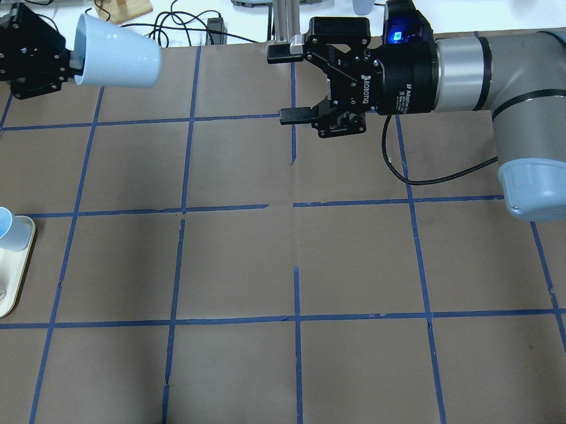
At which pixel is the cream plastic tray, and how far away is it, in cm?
(0, 258), 86.6 cm
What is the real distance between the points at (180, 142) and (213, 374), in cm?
51.7
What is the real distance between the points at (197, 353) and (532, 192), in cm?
62.3
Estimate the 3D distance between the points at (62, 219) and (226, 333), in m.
0.449
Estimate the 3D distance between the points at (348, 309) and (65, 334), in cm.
54.9
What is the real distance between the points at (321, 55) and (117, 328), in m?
0.651
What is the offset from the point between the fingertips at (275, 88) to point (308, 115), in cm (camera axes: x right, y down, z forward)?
3.9, 2.4, 3.1
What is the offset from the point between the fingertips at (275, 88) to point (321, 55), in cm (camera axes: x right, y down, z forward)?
4.7, -1.7, -5.4
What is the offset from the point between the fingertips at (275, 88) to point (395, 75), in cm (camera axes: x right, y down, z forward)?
12.2, 0.3, -5.3
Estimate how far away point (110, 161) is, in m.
0.955
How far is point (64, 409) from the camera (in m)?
0.741
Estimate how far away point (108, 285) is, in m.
0.831
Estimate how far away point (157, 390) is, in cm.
74.6
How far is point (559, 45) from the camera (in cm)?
39.5
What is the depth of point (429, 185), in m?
0.887
